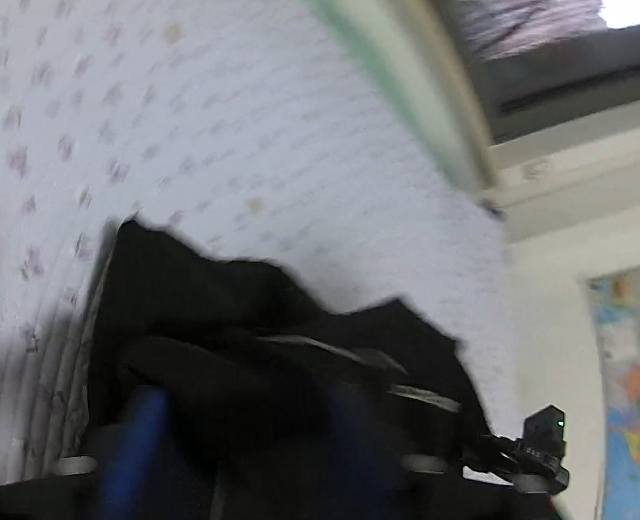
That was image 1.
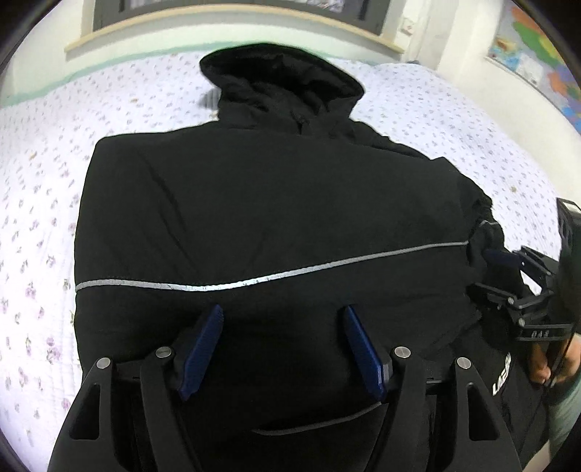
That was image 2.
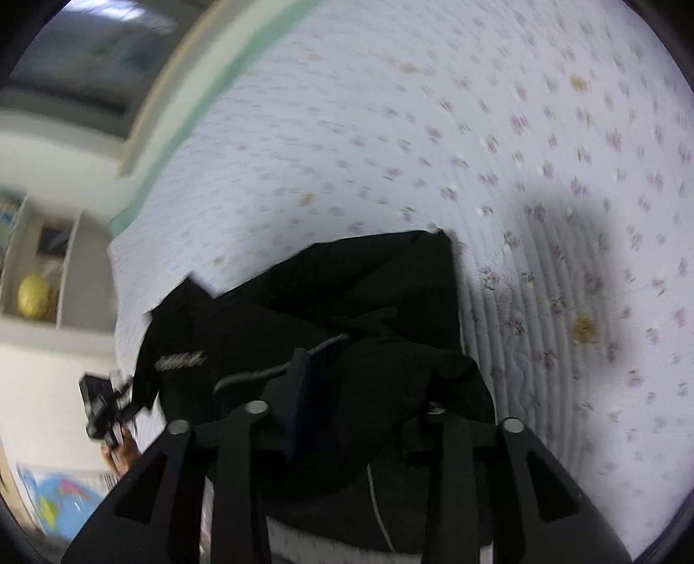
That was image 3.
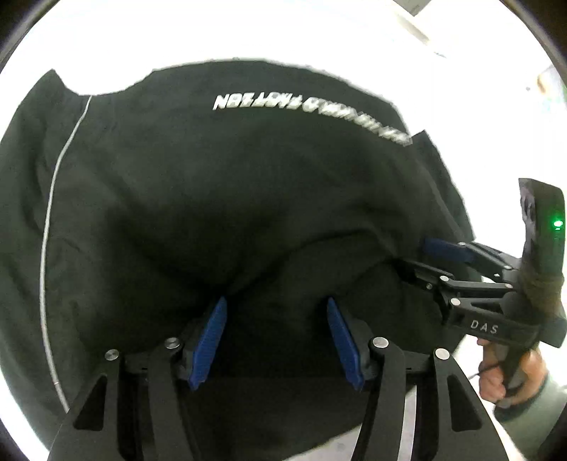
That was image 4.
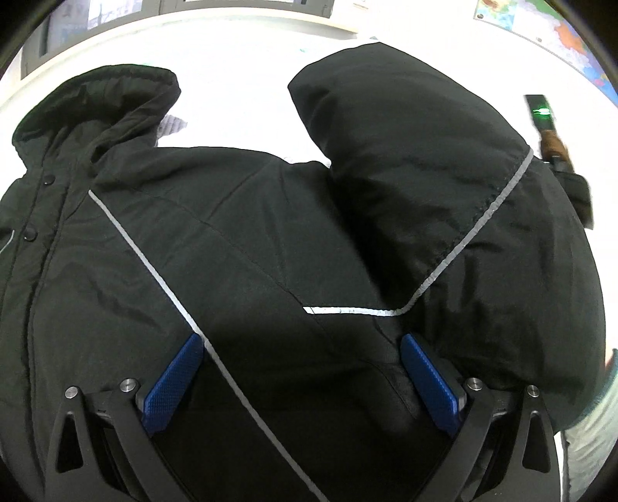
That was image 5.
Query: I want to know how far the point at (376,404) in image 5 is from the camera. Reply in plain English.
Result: 8.6 cm, roughly.
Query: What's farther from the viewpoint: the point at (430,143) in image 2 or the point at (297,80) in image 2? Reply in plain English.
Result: The point at (430,143) in image 2 is the farther one.
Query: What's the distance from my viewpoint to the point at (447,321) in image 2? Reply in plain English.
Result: The camera is 14.1 cm from the point at (447,321) in image 2.
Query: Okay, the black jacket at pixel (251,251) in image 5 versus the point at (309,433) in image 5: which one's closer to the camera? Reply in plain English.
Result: The nearer one is the point at (309,433) in image 5.
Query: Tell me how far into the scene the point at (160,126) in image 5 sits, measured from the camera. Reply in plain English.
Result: It's about 23.5 cm away.
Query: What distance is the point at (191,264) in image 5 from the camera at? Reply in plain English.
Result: Its depth is about 11.5 cm.
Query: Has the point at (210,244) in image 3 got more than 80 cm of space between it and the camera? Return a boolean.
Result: False
